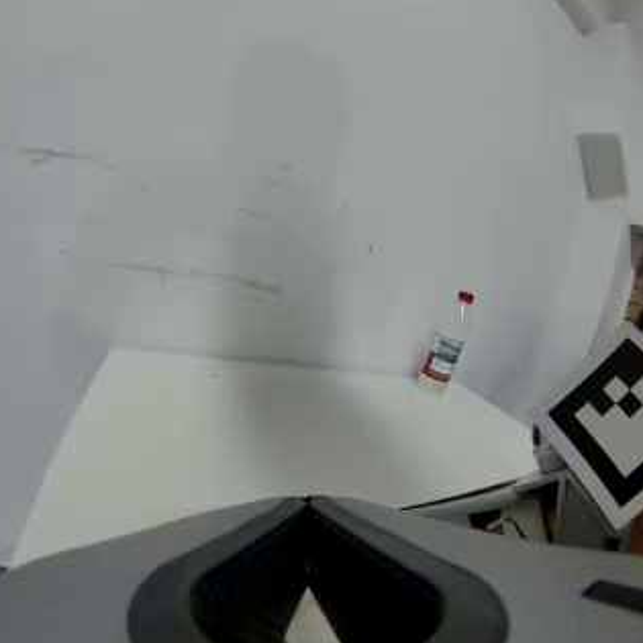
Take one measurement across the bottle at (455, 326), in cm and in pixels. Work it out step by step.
True size ≈ 22.6 cm
Endpoints: (428, 390), (470, 292)
Size in the image = sqrt((470 - 428)^2 + (390 - 292)^2) = 107 px
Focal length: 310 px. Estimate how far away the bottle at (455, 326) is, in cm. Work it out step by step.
Depth = focal length * true size / size in the image = 310 * 22.6 / 107 = 65.5 cm
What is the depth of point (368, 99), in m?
0.495
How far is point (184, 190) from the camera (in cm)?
44.7
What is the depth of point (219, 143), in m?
0.442
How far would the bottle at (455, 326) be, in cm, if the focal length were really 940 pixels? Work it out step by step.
Depth = focal length * true size / size in the image = 940 * 22.6 / 107 = 198.5 cm
